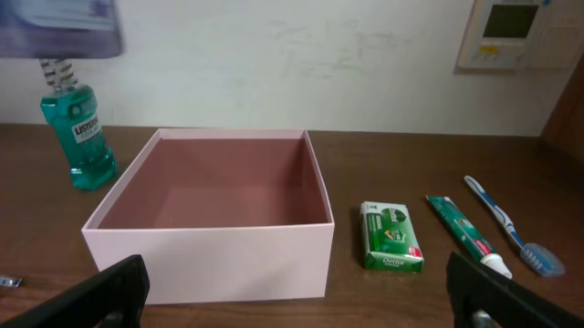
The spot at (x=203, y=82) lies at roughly fifty-eight centimetres from the camera.
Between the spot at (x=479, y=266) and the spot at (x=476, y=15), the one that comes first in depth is the spot at (x=479, y=266).
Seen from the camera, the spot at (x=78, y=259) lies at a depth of thirty-one centimetres.
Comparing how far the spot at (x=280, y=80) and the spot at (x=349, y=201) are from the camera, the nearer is the spot at (x=349, y=201).
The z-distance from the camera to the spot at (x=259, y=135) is thirty-nine centimetres.
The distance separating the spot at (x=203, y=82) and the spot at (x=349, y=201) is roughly thirty-seven centimetres.
